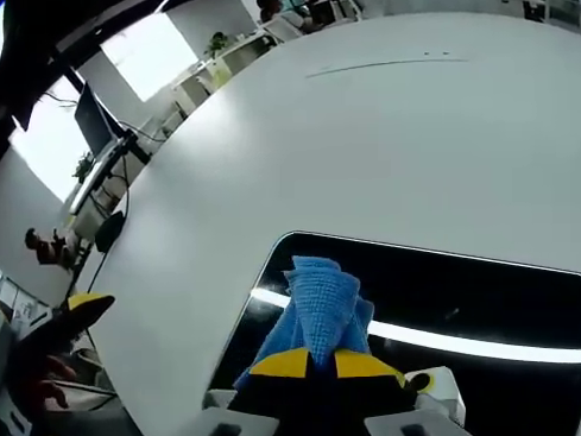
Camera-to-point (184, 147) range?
50.1 centimetres

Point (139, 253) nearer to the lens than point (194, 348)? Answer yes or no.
no

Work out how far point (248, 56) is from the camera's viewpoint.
330.3 centimetres

